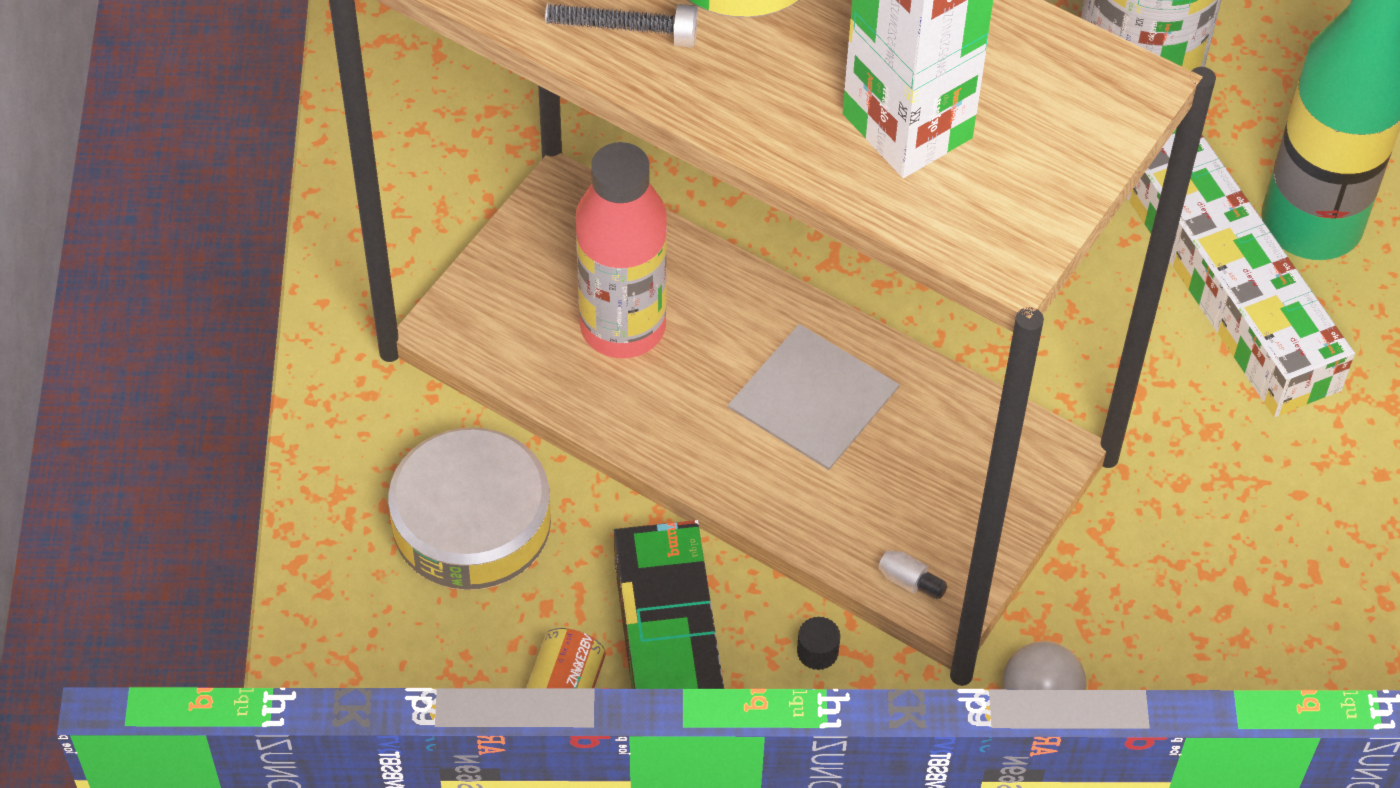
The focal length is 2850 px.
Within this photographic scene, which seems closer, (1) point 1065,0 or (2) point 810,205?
(2) point 810,205

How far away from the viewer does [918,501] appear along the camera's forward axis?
1.53 metres

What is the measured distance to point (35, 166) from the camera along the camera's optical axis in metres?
2.40

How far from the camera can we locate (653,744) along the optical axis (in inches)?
42.48

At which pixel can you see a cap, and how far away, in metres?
(818, 643), 1.478 metres

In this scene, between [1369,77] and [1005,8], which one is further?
[1369,77]

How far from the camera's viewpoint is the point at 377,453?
1.56m

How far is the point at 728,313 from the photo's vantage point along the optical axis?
5.233 ft

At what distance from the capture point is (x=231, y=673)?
2.28 meters

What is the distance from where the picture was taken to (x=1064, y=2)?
174.5 centimetres

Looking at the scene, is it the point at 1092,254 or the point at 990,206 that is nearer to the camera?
the point at 990,206

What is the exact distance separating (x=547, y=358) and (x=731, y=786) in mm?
507

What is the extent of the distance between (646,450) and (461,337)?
0.13m

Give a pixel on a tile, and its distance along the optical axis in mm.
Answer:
(813, 396), 1562 mm

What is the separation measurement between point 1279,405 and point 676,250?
1.138 feet

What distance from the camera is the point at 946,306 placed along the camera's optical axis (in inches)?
63.73

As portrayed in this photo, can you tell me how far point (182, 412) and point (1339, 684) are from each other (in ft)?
3.98

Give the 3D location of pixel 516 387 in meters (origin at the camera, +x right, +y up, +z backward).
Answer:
(-0.101, 0.004, -1.566)

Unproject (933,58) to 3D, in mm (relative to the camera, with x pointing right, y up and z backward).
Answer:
(98, 141, -1198)
